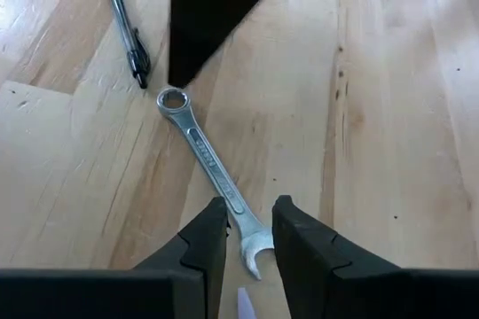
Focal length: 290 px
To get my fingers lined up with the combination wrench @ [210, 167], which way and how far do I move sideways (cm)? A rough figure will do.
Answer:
left: 2 cm
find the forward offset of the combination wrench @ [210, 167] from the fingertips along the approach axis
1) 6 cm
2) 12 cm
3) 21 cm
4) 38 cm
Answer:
1)
